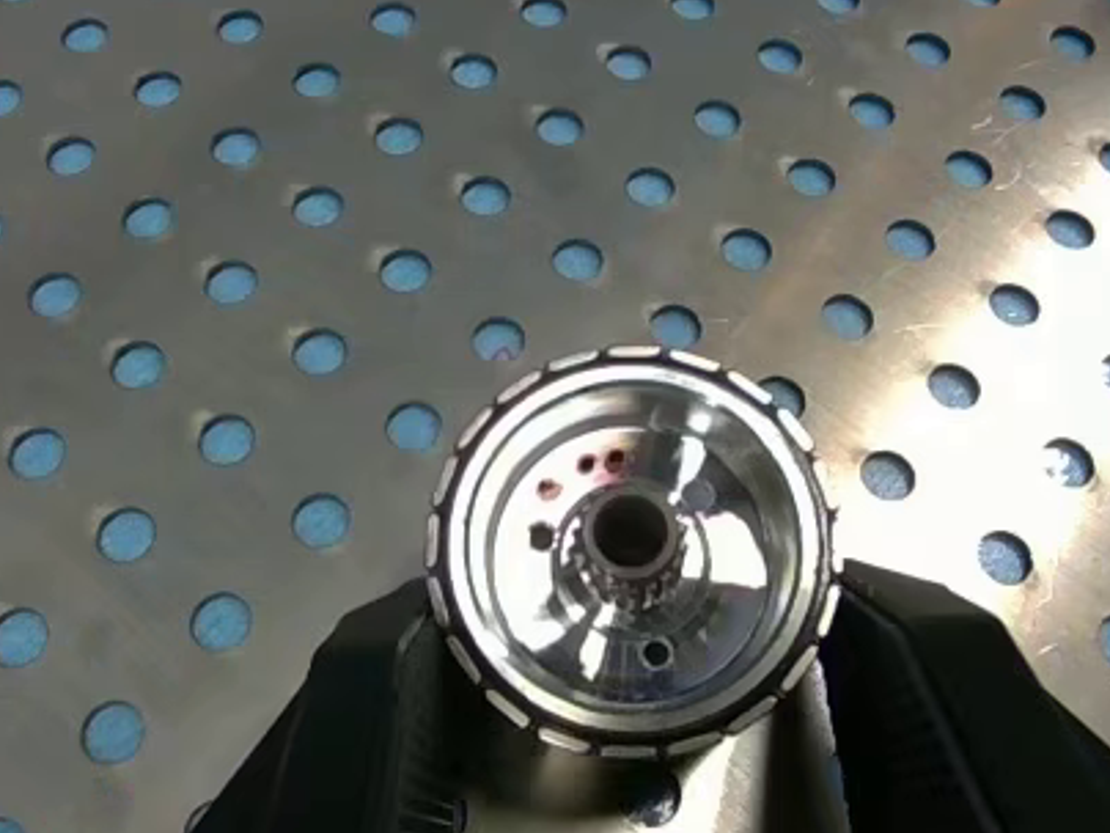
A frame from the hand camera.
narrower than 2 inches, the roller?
yep

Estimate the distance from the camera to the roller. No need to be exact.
4 inches

